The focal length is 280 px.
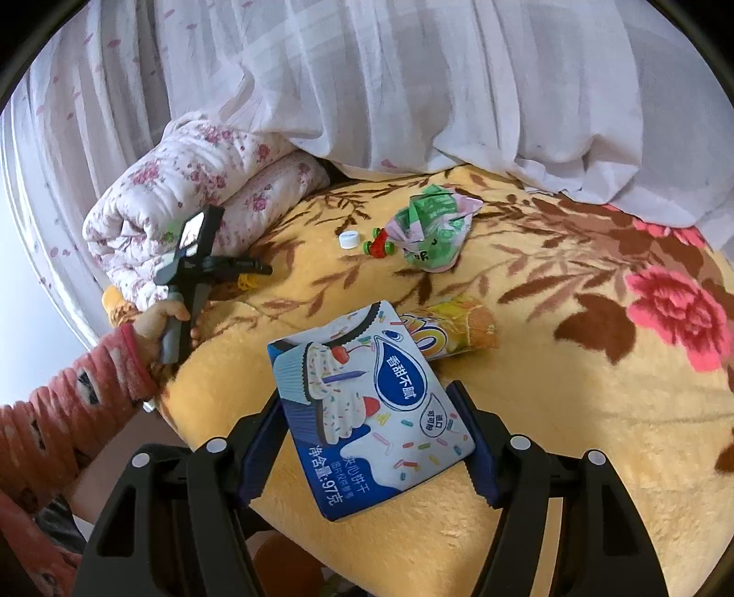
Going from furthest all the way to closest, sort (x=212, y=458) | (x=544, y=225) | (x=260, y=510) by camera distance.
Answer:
(x=544, y=225)
(x=260, y=510)
(x=212, y=458)

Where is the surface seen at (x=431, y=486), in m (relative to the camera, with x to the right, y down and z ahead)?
(0.040, 0.107, 0.154)

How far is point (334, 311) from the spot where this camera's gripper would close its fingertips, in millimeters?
220

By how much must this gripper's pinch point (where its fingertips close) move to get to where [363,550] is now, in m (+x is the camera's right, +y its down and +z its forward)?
(-0.005, 0.109, 0.004)

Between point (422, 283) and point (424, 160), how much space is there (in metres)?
0.370

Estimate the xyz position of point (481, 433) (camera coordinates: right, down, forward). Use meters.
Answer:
(0.036, 0.036, 0.080)

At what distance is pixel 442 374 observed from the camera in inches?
9.26

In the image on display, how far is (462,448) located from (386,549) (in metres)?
0.114

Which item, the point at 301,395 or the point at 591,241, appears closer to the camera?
the point at 301,395

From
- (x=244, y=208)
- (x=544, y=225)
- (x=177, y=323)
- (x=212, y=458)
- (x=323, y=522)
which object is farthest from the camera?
(x=244, y=208)

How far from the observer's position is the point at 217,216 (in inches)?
13.04

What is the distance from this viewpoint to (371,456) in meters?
0.077

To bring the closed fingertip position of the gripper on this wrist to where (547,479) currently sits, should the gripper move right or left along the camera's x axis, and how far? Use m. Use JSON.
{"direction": "right", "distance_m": 0.046}

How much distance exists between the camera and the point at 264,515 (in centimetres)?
17.7

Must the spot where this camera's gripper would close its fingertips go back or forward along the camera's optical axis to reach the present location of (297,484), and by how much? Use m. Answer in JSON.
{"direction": "forward", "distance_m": 0.046}

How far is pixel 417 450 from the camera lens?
0.257 feet

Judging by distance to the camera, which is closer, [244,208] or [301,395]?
[301,395]

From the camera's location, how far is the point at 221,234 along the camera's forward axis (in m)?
0.468

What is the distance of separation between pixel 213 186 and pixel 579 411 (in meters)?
0.604

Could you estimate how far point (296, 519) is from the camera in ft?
0.524

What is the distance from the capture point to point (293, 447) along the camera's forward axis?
0.650 ft

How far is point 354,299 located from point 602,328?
0.290 meters

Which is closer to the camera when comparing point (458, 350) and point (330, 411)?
point (330, 411)

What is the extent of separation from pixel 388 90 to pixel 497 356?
0.501 m

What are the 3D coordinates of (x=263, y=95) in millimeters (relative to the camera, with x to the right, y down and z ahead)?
(-227, -475, 427)

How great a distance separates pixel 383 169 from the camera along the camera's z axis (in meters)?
0.577

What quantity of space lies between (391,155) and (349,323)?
559 mm
